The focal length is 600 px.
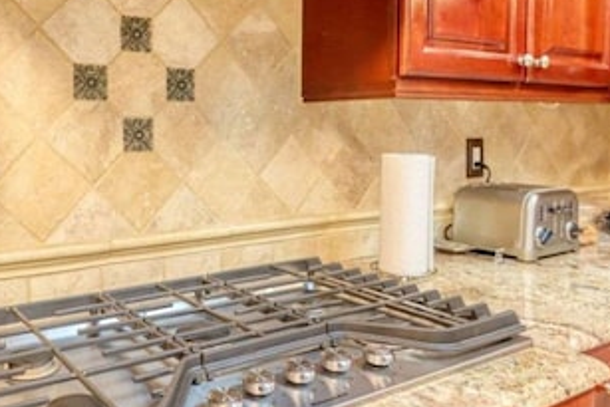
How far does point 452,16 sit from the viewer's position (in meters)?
1.28

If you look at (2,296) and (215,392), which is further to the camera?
(2,296)

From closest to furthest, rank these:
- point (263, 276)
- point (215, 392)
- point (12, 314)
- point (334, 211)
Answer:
point (215, 392) < point (12, 314) < point (263, 276) < point (334, 211)

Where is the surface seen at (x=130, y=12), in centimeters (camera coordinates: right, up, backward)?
(-35, 39, -113)

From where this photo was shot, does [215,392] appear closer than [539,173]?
Yes

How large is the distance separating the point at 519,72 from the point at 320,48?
45 centimetres

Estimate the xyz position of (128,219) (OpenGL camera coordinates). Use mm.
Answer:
(-365, -33, -1187)

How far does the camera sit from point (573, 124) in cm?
224

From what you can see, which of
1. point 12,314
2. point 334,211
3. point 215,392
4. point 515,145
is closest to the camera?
point 215,392

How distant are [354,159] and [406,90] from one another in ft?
1.25

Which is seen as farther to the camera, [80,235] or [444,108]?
[444,108]

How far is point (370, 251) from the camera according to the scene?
1647 millimetres

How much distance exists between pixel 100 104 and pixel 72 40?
13cm

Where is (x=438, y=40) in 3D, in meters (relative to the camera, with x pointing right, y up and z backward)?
(0.26, 0.34, -1.26)

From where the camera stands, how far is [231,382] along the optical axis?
32.2 inches

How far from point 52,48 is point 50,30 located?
0.03 m

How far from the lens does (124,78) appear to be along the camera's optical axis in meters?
1.14

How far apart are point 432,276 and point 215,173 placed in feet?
1.80

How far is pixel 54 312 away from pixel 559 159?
70.2 inches

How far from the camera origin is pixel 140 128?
118cm

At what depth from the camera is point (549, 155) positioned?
217 centimetres

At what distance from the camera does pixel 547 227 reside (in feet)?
5.50

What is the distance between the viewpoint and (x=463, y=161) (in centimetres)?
189
